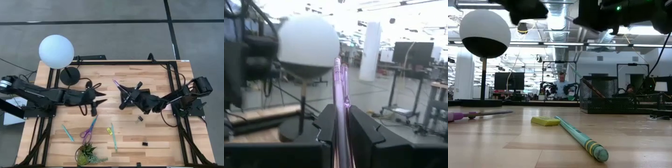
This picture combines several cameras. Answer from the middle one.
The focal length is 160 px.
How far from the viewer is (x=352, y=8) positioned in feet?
14.560

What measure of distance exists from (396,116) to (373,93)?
1.048 meters

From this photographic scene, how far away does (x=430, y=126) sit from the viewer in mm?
2902

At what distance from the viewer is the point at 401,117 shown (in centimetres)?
318.3

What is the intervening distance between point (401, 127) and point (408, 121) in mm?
325

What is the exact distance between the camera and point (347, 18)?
14.905 ft

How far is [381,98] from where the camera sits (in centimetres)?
396.3

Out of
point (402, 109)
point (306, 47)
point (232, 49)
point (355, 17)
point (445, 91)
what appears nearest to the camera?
point (232, 49)

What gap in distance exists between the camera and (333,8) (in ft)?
14.917

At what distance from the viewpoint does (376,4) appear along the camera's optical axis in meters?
4.232

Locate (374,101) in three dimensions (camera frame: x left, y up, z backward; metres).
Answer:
(-0.930, -0.416, -3.860)

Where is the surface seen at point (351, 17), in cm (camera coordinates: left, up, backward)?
(-43.8, 189.1, -451.6)

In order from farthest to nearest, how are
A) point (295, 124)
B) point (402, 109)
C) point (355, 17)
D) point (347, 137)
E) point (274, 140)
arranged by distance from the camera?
point (355, 17)
point (402, 109)
point (295, 124)
point (274, 140)
point (347, 137)

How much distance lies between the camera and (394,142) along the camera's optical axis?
60 mm

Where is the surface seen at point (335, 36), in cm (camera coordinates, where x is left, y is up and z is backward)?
(0.4, 14.4, -48.4)

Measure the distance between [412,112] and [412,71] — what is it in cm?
81.1

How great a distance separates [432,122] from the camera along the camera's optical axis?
2.907 meters

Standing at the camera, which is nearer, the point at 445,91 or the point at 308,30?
the point at 308,30

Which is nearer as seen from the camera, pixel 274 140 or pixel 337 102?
pixel 337 102

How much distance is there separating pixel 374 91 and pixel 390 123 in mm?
1371

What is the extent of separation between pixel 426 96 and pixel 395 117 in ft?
2.267

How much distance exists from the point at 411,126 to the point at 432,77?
969 millimetres

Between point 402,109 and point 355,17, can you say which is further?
point 355,17
